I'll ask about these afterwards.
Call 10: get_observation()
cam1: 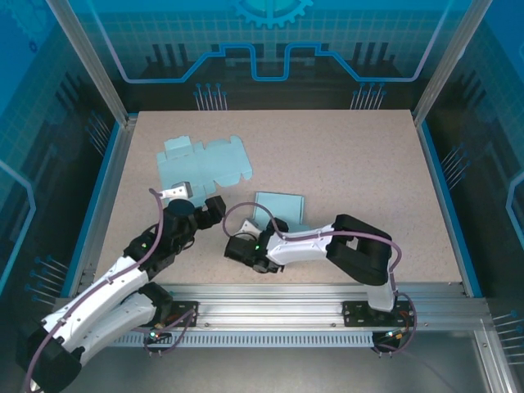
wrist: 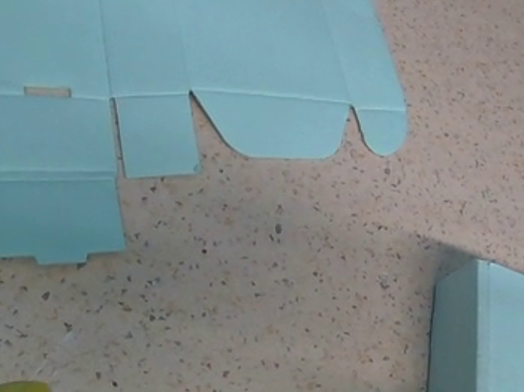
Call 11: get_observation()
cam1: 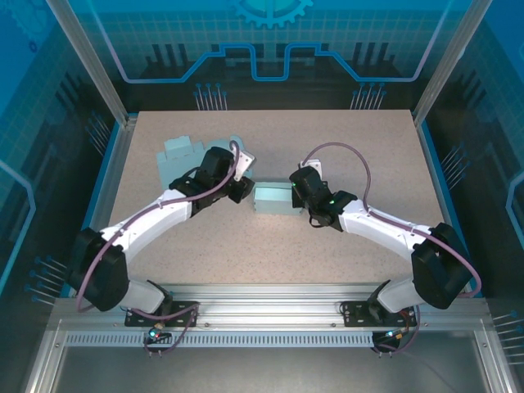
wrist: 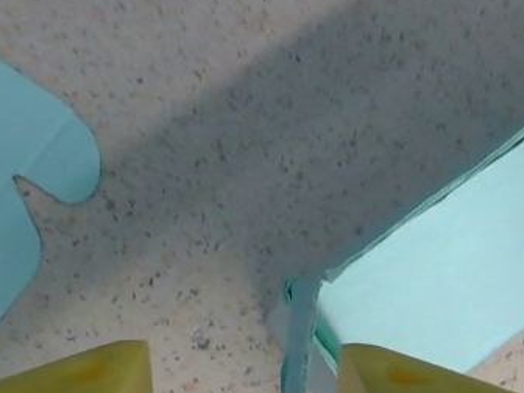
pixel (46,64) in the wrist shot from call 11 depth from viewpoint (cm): 29
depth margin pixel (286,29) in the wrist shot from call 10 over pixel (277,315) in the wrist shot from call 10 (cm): 8
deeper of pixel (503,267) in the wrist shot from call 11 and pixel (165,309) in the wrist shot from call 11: pixel (165,309) in the wrist shot from call 11
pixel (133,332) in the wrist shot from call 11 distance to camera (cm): 25
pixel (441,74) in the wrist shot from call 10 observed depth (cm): 40
